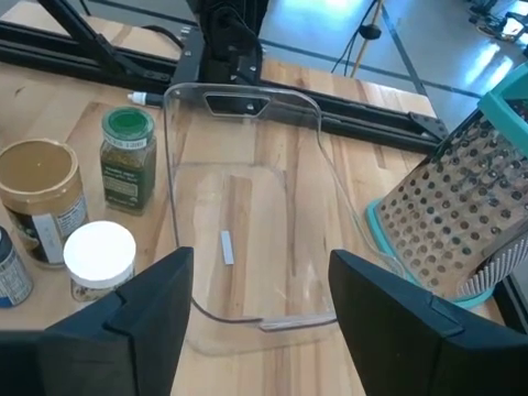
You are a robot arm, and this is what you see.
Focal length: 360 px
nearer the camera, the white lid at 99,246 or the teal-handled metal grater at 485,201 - The white lid.
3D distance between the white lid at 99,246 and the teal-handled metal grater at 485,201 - 13 inches.
